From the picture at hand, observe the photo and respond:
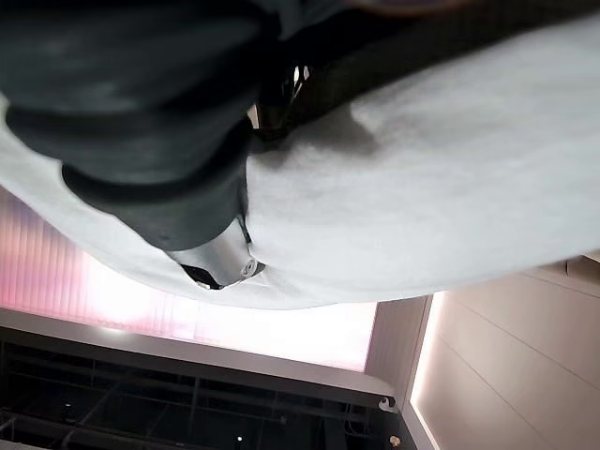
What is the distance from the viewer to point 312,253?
0.092m

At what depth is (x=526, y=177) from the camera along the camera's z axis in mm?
74

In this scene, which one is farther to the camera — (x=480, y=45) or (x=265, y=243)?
(x=265, y=243)

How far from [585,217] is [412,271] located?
48mm

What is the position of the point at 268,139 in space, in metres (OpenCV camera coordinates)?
(-0.005, -0.027, 0.080)

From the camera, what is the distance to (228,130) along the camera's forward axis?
0.064 meters

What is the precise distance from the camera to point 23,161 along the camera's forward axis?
9.3cm

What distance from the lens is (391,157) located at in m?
0.074

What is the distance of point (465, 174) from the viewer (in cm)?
7.5

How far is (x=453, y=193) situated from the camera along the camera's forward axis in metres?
0.078

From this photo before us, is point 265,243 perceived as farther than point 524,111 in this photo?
Yes

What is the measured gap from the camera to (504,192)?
0.253 feet

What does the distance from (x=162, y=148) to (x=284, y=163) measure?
0.033 m

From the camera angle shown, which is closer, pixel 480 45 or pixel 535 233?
pixel 480 45

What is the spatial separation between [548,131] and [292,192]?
6.0cm

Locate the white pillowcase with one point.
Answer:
[421,187]

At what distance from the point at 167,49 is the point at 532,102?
74 millimetres

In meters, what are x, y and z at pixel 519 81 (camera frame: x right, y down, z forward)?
(0.049, -0.033, 0.062)
